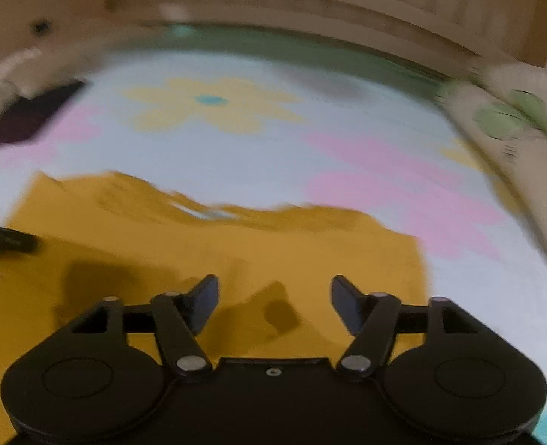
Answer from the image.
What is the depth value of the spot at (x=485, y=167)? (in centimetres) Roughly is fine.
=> 42
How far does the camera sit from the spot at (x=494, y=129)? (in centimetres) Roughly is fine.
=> 39
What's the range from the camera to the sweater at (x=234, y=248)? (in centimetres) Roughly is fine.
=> 23
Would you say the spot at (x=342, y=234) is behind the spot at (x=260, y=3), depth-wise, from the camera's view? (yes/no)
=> no
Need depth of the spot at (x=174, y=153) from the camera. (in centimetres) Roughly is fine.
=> 34
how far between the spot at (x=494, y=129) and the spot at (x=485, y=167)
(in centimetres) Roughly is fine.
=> 8
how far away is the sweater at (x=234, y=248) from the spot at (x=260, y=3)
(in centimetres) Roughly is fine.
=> 98
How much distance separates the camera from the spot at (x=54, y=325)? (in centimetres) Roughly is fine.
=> 16
